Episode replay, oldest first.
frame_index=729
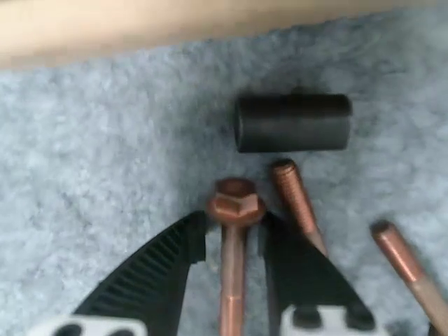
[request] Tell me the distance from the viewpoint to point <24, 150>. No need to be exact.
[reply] 4 inches
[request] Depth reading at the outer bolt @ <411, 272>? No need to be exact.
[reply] 5 inches
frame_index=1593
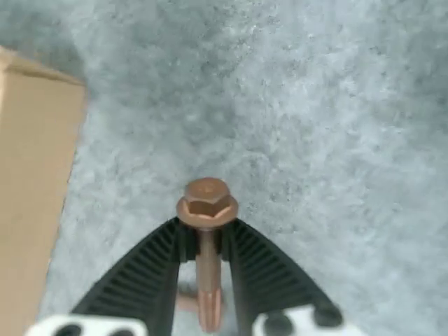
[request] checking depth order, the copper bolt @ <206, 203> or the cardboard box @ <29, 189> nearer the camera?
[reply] the copper bolt
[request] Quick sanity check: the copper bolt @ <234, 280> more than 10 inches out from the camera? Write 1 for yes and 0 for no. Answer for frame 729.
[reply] 0
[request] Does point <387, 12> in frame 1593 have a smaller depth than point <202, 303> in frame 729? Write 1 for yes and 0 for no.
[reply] 0
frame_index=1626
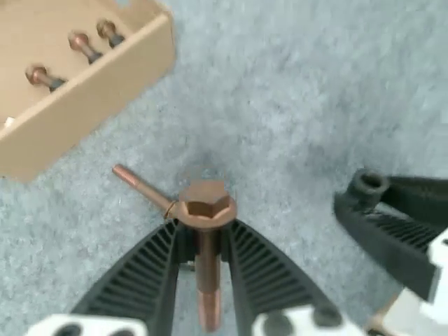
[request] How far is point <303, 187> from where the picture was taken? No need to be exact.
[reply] 12 inches
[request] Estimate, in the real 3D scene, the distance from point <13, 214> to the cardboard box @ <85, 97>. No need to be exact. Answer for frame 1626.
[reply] 5 inches
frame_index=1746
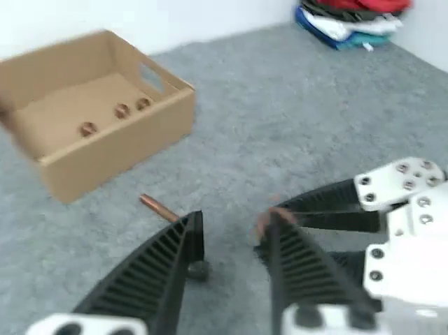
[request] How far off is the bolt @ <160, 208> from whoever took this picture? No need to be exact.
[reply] 13 inches
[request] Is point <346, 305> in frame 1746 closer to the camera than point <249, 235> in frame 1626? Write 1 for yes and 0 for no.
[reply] 1
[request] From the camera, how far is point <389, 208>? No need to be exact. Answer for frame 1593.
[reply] 7 inches
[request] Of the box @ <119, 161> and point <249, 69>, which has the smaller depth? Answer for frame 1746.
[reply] the box @ <119, 161>
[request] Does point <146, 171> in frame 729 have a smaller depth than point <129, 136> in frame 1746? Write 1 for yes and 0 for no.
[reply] 1
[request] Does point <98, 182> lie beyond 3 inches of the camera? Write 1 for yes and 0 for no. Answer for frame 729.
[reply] 1
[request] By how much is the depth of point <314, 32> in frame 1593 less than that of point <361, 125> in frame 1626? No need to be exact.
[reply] 6 inches
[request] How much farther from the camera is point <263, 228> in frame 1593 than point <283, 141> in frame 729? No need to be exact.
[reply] 4 inches
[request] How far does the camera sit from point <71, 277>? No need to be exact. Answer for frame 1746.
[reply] 11 inches
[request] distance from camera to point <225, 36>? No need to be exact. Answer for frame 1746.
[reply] 25 inches
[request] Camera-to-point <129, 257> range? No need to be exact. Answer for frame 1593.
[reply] 4 inches
